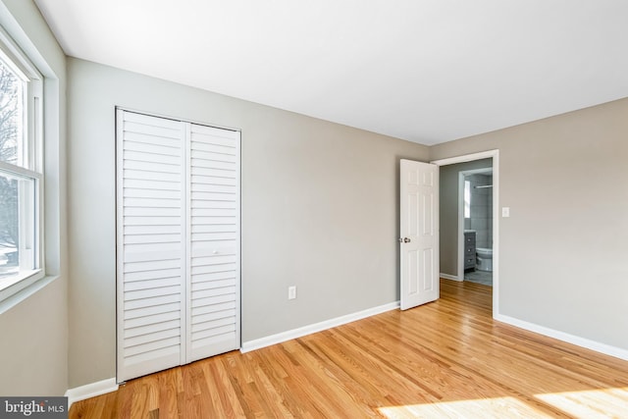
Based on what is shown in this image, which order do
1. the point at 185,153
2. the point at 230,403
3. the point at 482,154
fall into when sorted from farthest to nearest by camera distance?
the point at 482,154 → the point at 185,153 → the point at 230,403

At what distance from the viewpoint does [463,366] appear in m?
2.17

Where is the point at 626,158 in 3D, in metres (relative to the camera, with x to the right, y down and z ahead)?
(2.78, -0.45, 2.33)

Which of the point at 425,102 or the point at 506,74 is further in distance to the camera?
the point at 425,102

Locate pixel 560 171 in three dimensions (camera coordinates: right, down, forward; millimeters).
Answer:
(2537, -393, 2693)

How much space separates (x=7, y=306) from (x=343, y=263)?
8.37 ft

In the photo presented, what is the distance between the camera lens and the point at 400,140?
11.9 ft

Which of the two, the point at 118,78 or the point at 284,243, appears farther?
the point at 284,243

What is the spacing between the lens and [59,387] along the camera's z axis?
160cm

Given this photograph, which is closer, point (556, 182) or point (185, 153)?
point (185, 153)

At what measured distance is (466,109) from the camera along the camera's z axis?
2605mm

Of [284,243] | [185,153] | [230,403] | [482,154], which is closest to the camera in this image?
[230,403]

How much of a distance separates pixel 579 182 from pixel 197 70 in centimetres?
360

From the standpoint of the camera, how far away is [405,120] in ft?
9.56

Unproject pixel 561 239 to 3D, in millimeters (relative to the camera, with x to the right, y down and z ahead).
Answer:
(2540, 312, 2686)

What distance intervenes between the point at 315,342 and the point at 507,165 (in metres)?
2.96

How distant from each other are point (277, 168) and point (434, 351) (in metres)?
2.26

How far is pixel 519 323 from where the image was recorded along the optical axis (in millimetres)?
2957

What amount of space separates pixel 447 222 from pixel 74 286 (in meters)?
5.23

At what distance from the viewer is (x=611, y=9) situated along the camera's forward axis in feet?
4.33

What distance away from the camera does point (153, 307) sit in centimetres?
201

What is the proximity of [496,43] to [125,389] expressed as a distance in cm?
336

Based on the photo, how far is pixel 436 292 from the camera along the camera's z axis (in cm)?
382
